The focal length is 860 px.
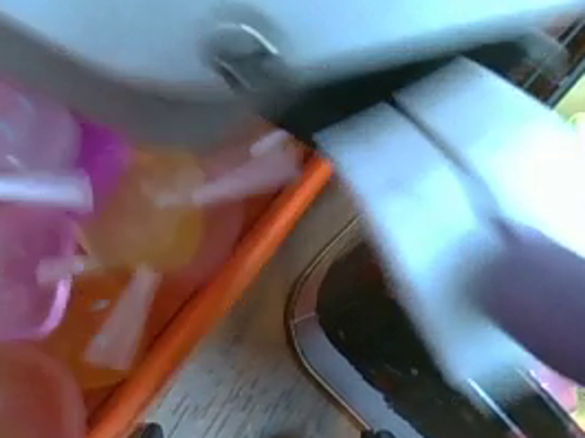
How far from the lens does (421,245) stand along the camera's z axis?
63 millimetres

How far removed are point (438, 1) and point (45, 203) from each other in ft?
0.237

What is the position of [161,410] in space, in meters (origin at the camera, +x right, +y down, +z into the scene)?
(-0.024, 0.034, 0.152)

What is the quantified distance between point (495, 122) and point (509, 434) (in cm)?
7.8

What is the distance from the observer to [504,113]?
0.066 m

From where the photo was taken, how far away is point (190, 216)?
0.133 meters

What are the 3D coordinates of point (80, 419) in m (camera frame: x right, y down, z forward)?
(-0.030, 0.029, 0.121)

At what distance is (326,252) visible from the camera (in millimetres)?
170

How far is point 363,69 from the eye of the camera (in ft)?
0.222

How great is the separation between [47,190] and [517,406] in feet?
0.242

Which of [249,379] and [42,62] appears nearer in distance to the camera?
[42,62]

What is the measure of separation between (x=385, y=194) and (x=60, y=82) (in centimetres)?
2.9

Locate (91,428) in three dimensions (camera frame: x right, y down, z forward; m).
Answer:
(-0.029, 0.031, 0.123)

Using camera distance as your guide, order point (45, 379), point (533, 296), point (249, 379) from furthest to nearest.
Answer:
point (249, 379) → point (45, 379) → point (533, 296)

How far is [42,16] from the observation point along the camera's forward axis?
0.064m

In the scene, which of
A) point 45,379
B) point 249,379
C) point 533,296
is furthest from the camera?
point 249,379

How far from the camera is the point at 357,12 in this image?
0.063 metres

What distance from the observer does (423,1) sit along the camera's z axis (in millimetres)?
62

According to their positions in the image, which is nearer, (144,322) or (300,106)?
(300,106)

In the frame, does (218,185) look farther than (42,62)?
Yes

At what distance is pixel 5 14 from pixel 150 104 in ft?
0.048

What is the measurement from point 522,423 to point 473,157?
0.244 feet

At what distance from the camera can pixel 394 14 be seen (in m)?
0.063
